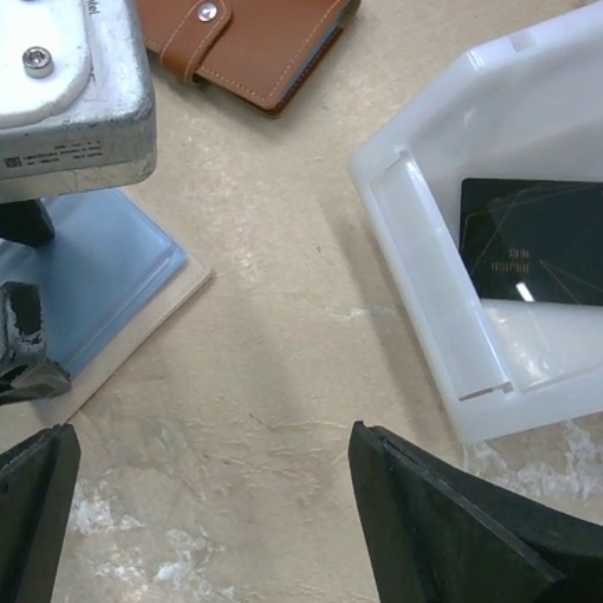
How far ahead of the fingertips, in the direction they point, is the brown card holder located at (241, 22) in cm? Roughly is fine. Leave out the unit. Answer: 21
